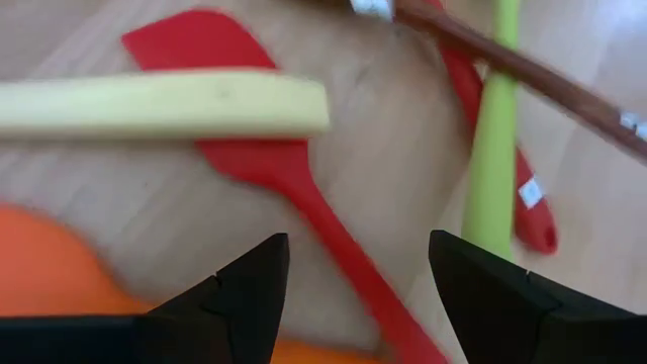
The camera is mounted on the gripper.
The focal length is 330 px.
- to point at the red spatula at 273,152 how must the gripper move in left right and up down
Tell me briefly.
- It needs 0.03 metres to the left and 0.03 metres up.
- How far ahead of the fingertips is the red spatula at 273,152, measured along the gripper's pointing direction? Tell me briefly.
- 0.01 metres or so.
